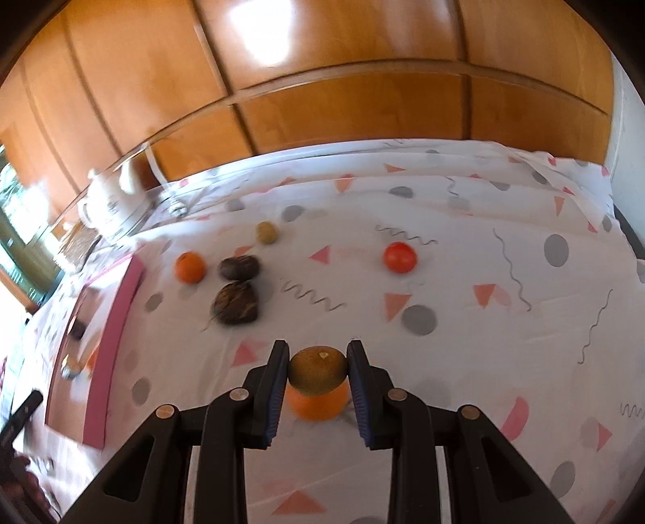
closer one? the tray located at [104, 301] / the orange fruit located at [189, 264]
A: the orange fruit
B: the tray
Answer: A
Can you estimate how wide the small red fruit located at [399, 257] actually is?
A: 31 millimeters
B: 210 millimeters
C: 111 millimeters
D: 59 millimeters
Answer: A
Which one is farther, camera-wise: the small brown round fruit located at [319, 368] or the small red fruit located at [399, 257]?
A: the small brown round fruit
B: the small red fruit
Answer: B
